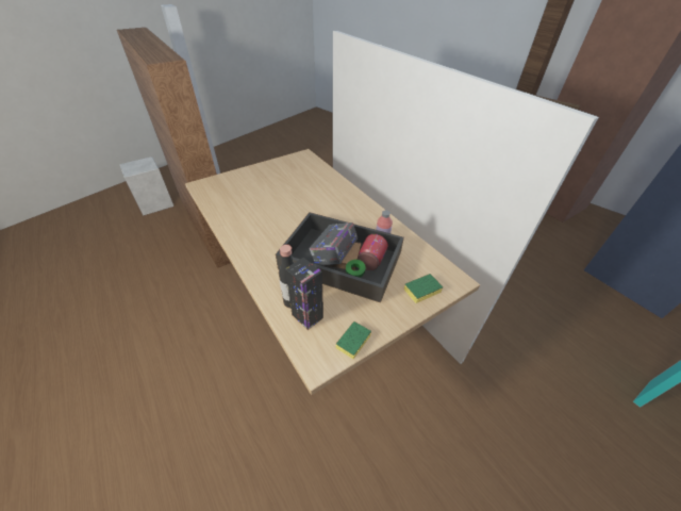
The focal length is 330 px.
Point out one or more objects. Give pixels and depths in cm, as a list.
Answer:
- sponge (422, 287): 107.7 cm
- jar (372, 251): 111.8 cm
- box (305, 293): 87.1 cm

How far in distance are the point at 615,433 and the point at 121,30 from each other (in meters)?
3.132

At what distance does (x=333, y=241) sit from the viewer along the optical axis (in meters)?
1.093

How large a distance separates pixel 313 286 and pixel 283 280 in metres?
0.120

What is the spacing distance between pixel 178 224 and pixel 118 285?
625mm

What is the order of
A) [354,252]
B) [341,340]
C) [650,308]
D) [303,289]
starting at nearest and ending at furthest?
1. [303,289]
2. [341,340]
3. [354,252]
4. [650,308]

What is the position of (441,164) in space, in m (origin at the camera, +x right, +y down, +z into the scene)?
(0.394, -0.357, 1.294)

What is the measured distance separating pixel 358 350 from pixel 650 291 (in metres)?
1.996

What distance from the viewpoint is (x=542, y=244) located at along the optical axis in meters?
2.362

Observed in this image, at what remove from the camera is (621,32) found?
6.123 ft

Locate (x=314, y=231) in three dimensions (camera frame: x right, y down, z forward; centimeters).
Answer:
(-10.4, -9.5, 131.5)

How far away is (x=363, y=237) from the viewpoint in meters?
1.252

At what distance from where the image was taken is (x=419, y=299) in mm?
1060

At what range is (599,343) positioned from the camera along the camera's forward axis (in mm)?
1787

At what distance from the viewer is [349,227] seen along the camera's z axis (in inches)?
45.35

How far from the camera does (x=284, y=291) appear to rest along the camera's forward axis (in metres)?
0.991

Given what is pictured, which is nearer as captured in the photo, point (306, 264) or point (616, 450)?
point (306, 264)

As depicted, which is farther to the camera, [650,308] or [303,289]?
[650,308]
